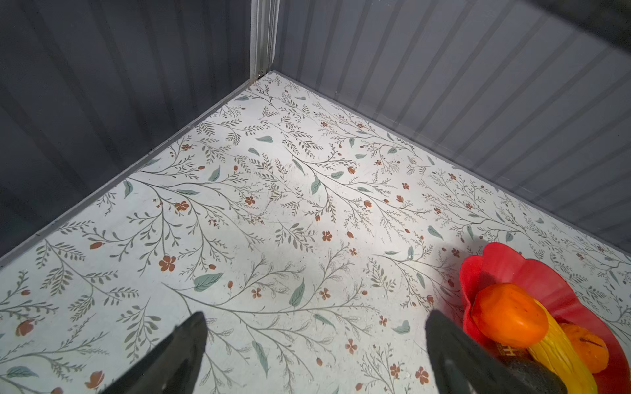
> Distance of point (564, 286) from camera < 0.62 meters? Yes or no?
Yes
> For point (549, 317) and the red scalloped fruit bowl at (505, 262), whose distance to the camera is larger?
That's the red scalloped fruit bowl at (505, 262).
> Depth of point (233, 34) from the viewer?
Roughly 0.464 meters.
